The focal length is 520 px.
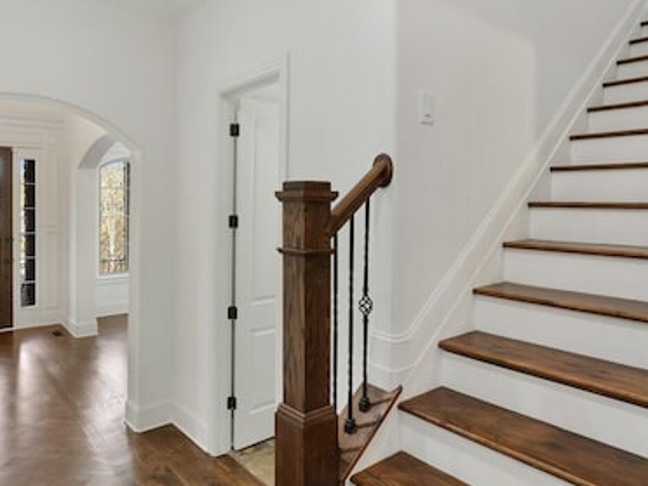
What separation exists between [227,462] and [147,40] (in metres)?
2.91

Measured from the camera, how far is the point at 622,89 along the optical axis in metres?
2.98

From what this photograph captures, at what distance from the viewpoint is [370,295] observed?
207cm

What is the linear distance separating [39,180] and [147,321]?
4053 millimetres

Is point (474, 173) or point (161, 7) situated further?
point (161, 7)

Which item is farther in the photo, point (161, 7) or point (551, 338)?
point (161, 7)

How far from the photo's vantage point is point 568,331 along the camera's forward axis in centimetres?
190

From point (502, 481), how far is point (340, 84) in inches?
64.7

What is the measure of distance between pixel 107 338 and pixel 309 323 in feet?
17.5

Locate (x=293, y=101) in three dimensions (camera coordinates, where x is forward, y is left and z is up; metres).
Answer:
(2.59, 0.16, 0.73)

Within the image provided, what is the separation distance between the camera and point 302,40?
251 centimetres

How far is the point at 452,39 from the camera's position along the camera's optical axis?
6.91 feet

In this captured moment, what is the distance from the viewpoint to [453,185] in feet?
7.10

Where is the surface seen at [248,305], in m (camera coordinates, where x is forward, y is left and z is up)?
(3.48, 0.51, -0.41)

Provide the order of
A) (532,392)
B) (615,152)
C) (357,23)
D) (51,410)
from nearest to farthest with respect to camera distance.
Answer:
(532,392) < (357,23) < (615,152) < (51,410)

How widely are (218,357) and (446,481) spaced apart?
196cm

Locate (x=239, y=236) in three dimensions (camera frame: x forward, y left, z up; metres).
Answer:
(3.41, 0.56, 0.05)

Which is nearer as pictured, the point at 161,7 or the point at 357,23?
the point at 357,23

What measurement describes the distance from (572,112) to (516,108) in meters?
0.58

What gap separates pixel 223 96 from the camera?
3215 millimetres

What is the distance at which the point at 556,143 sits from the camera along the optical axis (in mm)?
2718

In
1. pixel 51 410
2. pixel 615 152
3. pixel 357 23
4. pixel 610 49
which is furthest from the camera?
pixel 51 410

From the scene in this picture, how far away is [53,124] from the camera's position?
6.61 m
